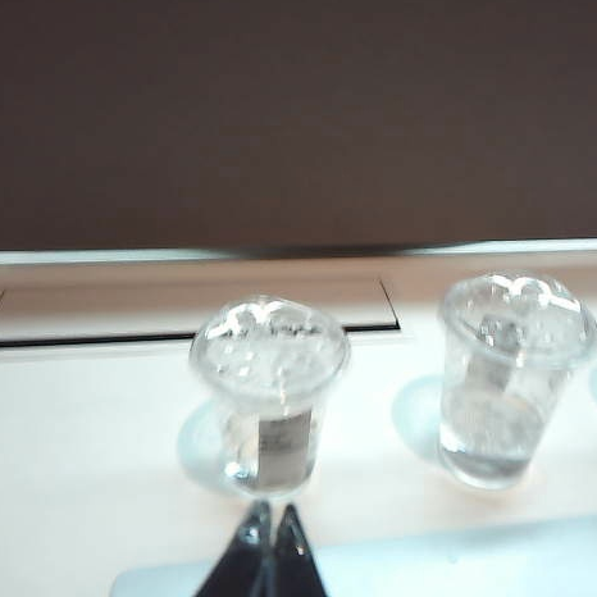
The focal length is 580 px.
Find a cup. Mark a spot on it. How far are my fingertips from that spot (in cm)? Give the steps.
Where the fingertips would meet: at (275, 524), depth ≈ 9.5 cm
Cup: at (272, 392), depth ≈ 32.4 cm
Forward = object depth − fingertip depth = 32.4 − 9.5 = 22.9 cm
Right of the fingertips ≈ -2.4 cm
Down from the fingertips ≈ 1.9 cm
Straight-line distance = √(forward² + right² + down²) = √(22.9² + (-2.4)² + 1.9²) = 23.1 cm
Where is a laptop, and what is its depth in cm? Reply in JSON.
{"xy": [424, 563], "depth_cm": 33.3}
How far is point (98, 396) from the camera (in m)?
0.460
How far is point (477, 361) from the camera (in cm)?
35.5
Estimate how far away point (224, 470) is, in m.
0.407
